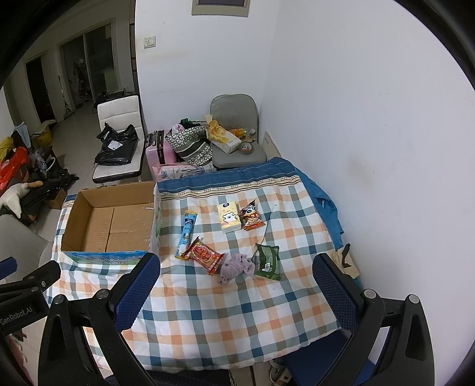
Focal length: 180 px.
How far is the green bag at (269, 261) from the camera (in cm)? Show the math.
Physical span ≈ 6.4 cm
Opposite edges: (258, 261), (279, 262)
Span in pixels = √((279 − 258)² + (262 − 261)²) = 21 px
Distance = focal length × physical span ÷ span in pixels = 180 × 6.4 ÷ 21 = 54.9 cm
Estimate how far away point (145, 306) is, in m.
0.410
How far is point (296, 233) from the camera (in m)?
0.613
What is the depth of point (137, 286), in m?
0.080
